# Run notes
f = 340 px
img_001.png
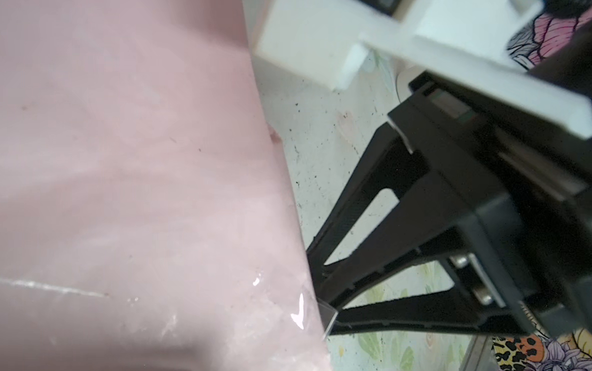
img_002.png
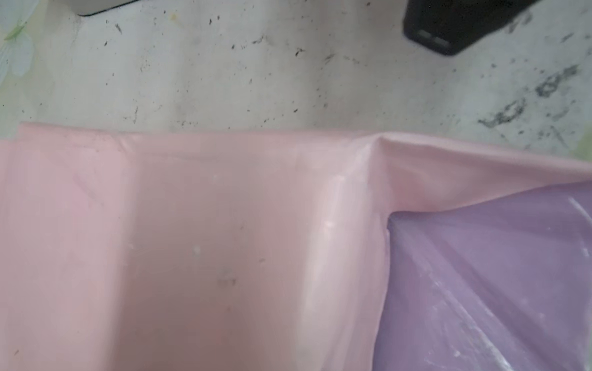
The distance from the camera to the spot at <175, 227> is 3.4 in.
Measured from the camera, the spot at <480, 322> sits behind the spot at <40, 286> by 0.9 in.
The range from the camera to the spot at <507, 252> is 5.1 in.
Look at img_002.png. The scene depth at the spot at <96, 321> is 3.5 in.
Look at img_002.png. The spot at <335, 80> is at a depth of 6.6 in.
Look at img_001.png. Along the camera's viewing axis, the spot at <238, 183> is 4.2 in out.
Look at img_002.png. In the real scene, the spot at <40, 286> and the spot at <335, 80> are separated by 5.8 in, point to point.
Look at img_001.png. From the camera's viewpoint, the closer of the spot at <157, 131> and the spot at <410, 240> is the spot at <157, 131>.
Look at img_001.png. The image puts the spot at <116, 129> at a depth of 3.0 in.
